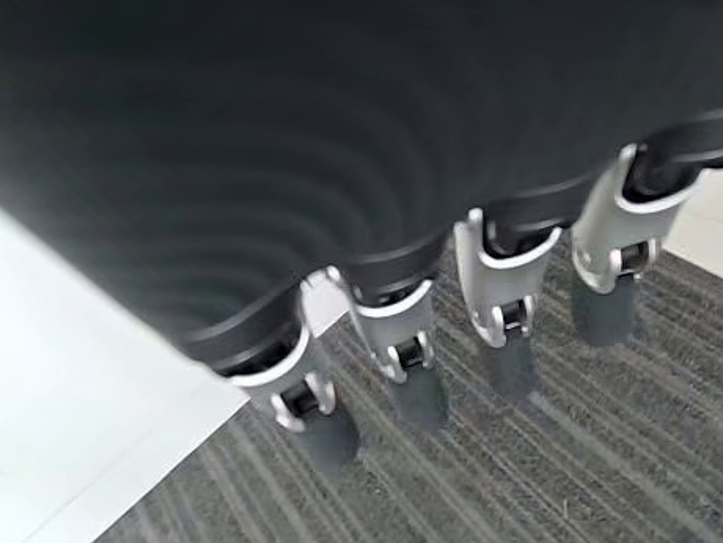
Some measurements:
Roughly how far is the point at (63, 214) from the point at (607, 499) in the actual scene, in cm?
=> The distance is about 41.9 cm.
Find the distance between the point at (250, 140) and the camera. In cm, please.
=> About 4.7 cm.
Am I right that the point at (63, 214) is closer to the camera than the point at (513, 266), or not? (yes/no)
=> Yes.
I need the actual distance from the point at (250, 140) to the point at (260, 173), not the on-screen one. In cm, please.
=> That's roughly 0.4 cm.
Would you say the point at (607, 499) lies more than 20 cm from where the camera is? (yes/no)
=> Yes.
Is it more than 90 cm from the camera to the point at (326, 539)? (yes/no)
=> No.
